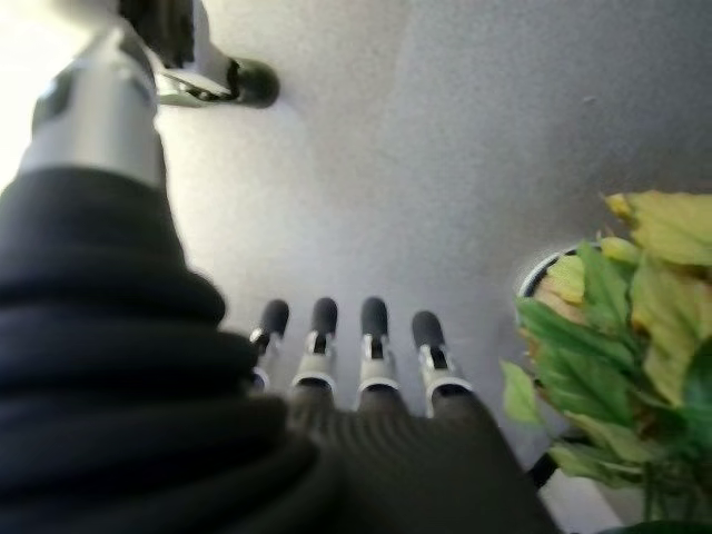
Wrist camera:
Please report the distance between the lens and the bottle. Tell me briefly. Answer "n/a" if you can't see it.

n/a

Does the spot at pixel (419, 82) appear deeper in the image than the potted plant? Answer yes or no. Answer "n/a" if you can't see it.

yes

